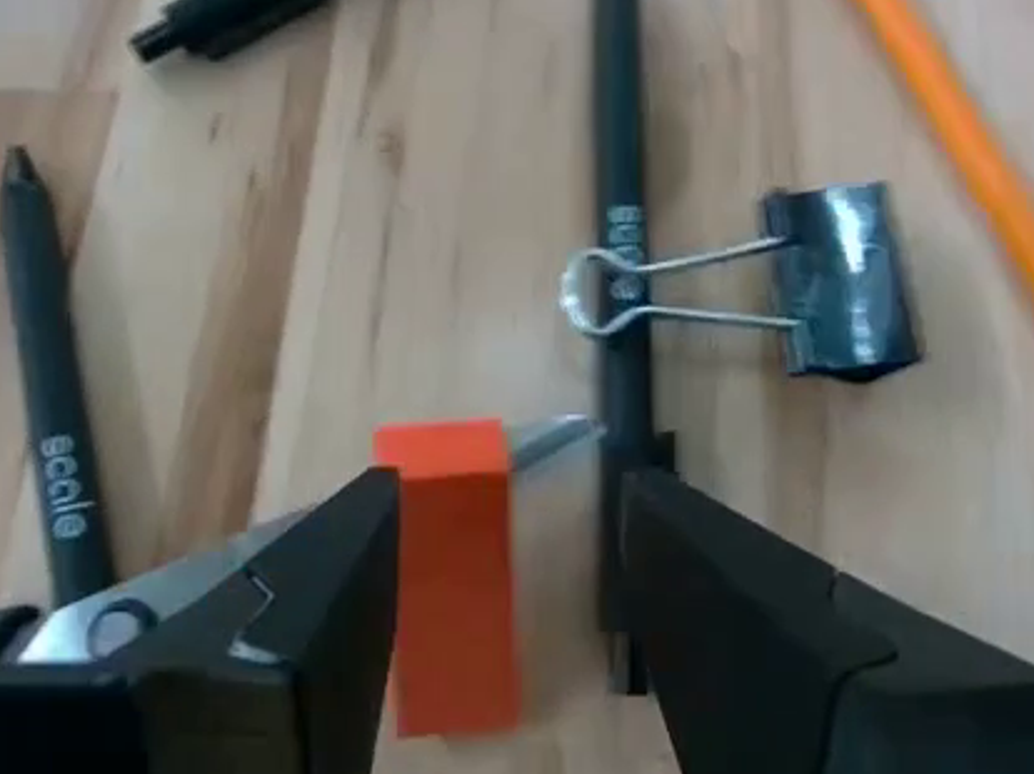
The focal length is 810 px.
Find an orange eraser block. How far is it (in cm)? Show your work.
Position in the image: (455, 657)
Opposite edges: (440, 422), (464, 733)
Size in the image = √((464 − 440)² + (733 − 422)²) = 312 px
True size ≈ 4.9 cm
Depth = focal length × true size ÷ size in the image = 810 × 4.9 ÷ 312 = 12.7 cm
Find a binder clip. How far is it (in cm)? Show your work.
Position in the image: (842, 310)
Opposite edges: (567, 318), (902, 278)
Size in the image = √((902 − 567)² + (318 − 278)²) = 337 px
True size ≈ 5.6 cm
Depth = focal length × true size ÷ size in the image = 810 × 5.6 ÷ 337 = 13.5 cm
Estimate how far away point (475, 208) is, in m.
0.157
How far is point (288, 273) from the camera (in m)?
0.156
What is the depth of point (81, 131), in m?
0.168
